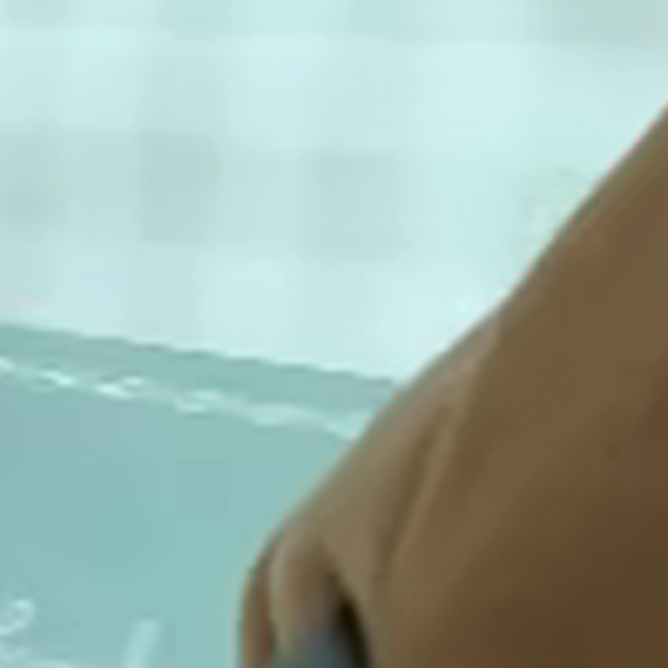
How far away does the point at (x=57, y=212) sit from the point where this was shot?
62.6 cm
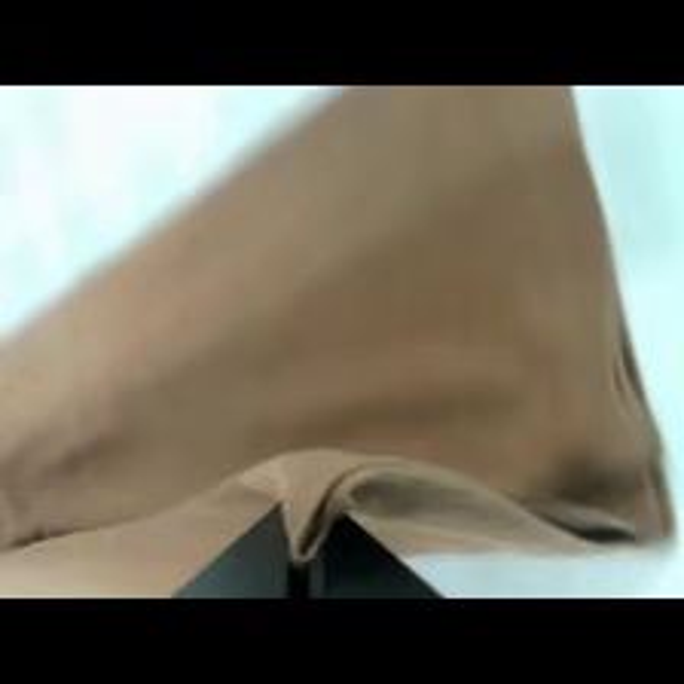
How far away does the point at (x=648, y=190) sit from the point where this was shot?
20.8 cm
